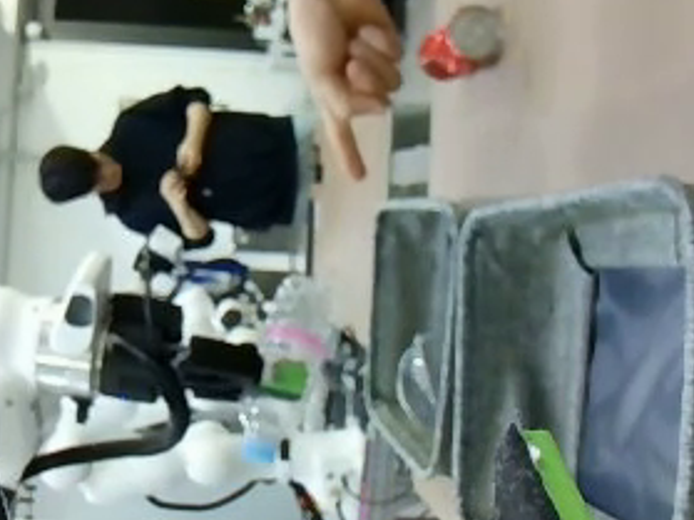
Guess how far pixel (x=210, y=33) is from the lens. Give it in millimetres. 6178 mm.
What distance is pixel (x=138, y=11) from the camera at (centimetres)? 612.3 cm.
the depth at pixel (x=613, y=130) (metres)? 0.598 m.
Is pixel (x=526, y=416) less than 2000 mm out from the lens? Yes.
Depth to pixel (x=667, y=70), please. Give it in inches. 20.4 in.
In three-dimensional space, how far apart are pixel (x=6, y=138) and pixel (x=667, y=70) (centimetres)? 604.9 cm.
